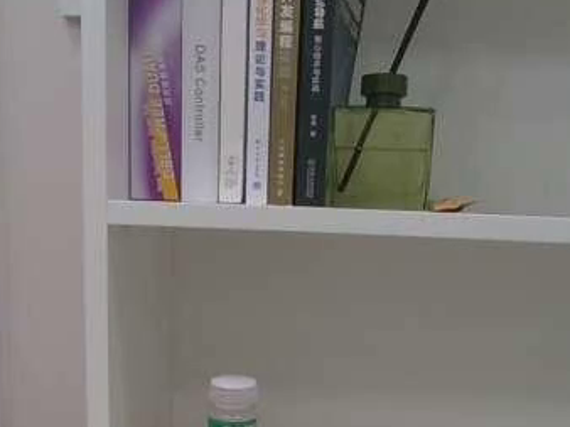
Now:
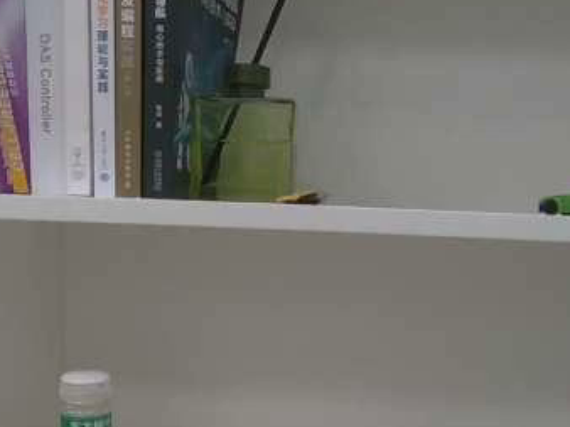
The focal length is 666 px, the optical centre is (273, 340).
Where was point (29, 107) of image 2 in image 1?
[182, 116]
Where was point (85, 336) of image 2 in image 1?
[194, 340]
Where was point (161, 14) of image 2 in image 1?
[319, 25]
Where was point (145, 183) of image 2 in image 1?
[297, 190]
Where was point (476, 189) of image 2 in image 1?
out of view
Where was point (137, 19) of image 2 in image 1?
[295, 30]
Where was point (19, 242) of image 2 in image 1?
[150, 248]
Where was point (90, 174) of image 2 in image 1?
[242, 182]
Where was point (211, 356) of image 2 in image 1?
[320, 361]
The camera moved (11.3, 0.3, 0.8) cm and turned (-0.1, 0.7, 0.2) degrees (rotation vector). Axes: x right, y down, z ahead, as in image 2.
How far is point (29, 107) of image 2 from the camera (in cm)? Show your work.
In image 1: (182, 116)
Lens distortion: small
Without the rotation = (182, 116) rotated by (0.1, -0.7, -0.2) degrees = (173, 115)
Shift in x = 173 - 29 = 144 px
Pixels from centre = 173 - 273 = -100 px
Depth = (focal length * move right - pixels from centre * move ahead) / shift = (666 * 11.3 - (-100) * 0.8) / 144 = (7525.8 - (-80)) / 144 = 7605.8 / 144 = 52.8 cm
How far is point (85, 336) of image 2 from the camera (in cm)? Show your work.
In image 1: (194, 340)
Lens distortion: small
Without the rotation = (194, 340) rotated by (0.1, -0.7, -0.2) degrees = (186, 339)
Shift in x = 186 - 85 = 101 px
Pixels from centre = 186 - 273 = -87 px
Depth = (focal length * move right - pixels from centre * move ahead) / shift = (666 * 11.3 - (-87) * 0.8) / 101 = (7525.8 - (-69.6)) / 101 = 7595.4 / 101 = 75.2 cm
